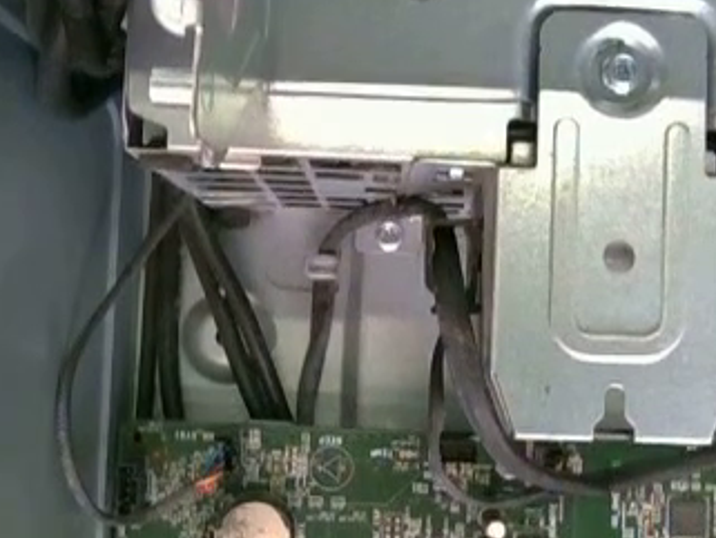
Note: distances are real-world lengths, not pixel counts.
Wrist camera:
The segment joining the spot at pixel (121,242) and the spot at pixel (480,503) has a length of 12.4 cm.
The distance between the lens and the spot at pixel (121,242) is 24.9 cm.
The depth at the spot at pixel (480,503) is 24.6 cm.
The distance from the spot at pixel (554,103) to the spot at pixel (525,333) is 4.5 cm.
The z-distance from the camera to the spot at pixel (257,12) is 16.0 cm.
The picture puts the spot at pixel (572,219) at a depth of 17.0 cm.
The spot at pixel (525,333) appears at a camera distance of 16.9 cm.
